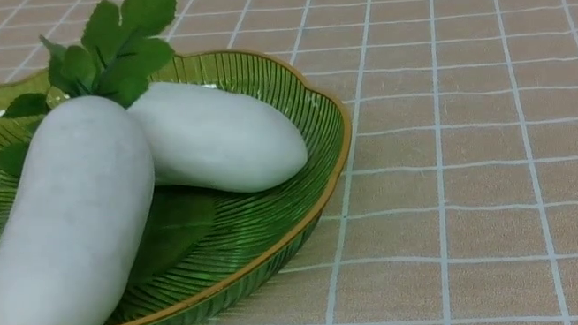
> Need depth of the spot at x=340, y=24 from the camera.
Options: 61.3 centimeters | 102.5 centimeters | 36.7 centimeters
61.3 centimeters
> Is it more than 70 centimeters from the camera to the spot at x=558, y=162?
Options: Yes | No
No
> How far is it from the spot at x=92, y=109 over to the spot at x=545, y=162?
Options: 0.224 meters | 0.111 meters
0.224 meters
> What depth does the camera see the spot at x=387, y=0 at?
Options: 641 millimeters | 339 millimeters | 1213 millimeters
641 millimeters
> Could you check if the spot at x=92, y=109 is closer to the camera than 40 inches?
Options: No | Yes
Yes
